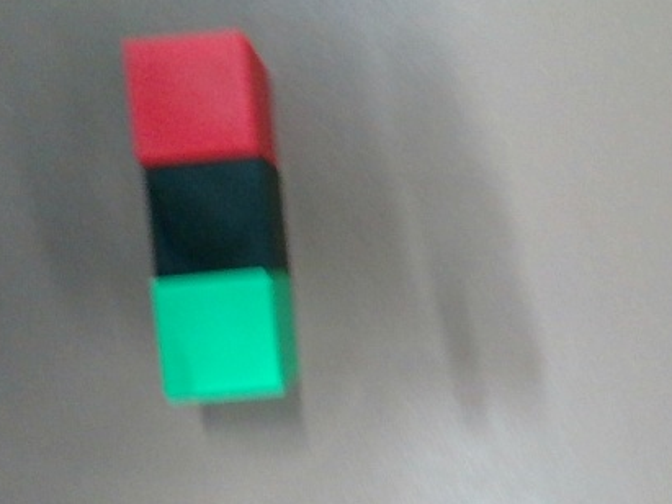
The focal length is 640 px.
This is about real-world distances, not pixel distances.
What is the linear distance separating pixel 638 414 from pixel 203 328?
0.15 metres

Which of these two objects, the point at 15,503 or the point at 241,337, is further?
the point at 15,503

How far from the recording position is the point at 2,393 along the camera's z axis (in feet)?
0.76

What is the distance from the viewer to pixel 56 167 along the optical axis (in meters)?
0.23

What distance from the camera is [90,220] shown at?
0.763 feet

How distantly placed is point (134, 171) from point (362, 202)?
0.261ft

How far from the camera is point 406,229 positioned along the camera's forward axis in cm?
22.3

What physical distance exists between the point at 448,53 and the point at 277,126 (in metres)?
0.07

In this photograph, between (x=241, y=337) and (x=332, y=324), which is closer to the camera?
(x=241, y=337)

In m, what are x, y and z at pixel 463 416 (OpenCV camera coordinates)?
(0.045, 0.058, 0.218)

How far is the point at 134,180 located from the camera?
23.2 cm

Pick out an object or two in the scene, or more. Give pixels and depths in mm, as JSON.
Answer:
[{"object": "red cube", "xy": [198, 99], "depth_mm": 192}]

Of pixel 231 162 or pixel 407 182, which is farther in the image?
pixel 407 182

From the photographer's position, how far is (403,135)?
0.22m

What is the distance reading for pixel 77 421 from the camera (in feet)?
0.76

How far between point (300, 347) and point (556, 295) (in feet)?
0.30

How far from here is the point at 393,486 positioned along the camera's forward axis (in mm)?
219

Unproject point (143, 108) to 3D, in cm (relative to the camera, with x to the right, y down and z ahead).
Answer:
(-5.5, -4.1, 19.3)
